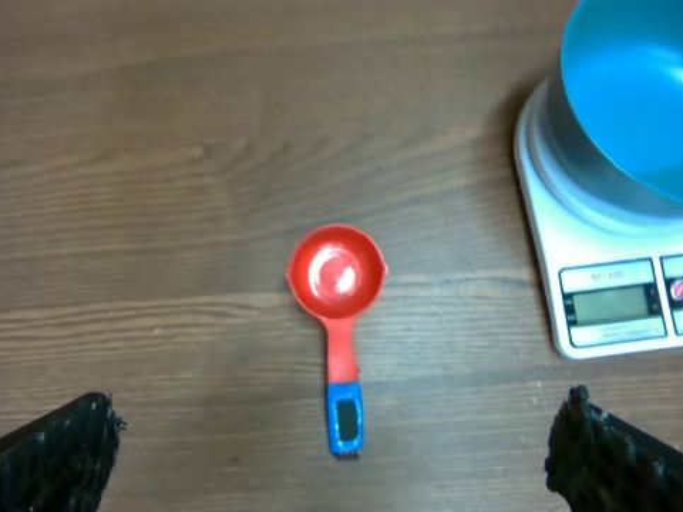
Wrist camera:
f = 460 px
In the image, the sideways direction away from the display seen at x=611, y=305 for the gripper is left.
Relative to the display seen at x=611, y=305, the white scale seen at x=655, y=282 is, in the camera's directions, 3.2 centimetres to the right, 1.5 centimetres up and 0.2 centimetres forward.
